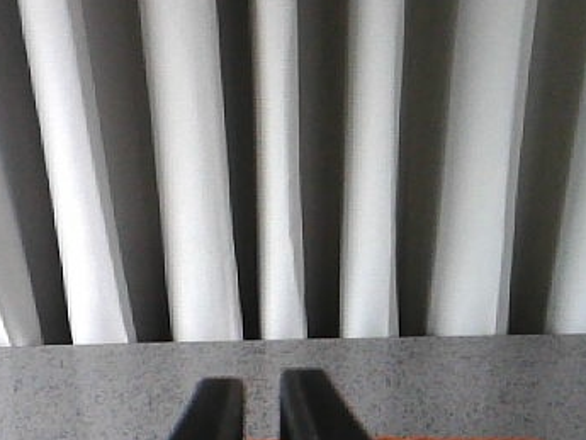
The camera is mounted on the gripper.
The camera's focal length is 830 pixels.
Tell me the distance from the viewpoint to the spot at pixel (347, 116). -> 64.7 cm.
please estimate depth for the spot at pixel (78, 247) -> 69.1 cm.
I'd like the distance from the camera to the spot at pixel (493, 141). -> 64.1 cm.
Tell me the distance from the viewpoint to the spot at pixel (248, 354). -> 71.4 cm.
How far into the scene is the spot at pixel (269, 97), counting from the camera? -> 63.5 cm.
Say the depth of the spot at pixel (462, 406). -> 64.5 cm.
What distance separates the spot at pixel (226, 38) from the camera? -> 64.0 cm.
